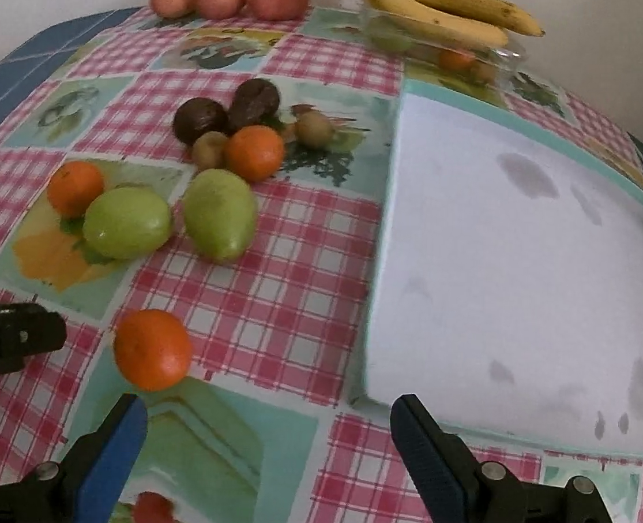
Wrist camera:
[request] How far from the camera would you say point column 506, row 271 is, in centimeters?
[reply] 19.3
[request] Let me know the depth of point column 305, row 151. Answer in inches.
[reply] 9.2
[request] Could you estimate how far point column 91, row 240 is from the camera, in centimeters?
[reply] 15.6
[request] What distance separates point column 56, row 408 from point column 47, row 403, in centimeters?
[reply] 0.7
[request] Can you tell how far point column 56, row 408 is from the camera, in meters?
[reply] 0.127
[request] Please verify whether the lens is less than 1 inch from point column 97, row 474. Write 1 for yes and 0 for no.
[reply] 0
